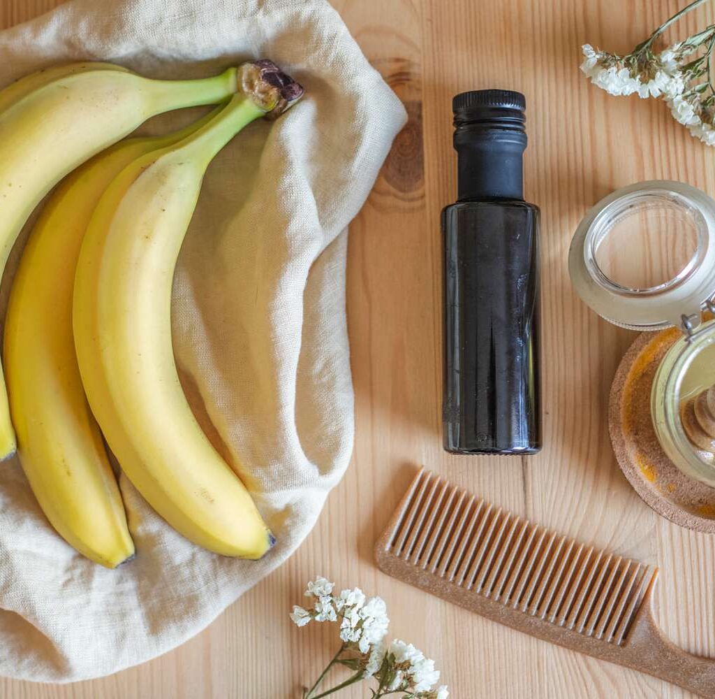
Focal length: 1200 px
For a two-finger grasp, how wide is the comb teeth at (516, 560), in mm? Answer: 38 mm
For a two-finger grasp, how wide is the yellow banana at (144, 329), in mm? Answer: 39 mm
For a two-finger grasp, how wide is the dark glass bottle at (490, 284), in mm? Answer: 38 mm
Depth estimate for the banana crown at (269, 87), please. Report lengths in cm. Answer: 50.7 cm
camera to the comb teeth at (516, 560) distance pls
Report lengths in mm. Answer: 531 mm
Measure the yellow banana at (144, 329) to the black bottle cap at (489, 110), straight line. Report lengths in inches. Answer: 6.6 in
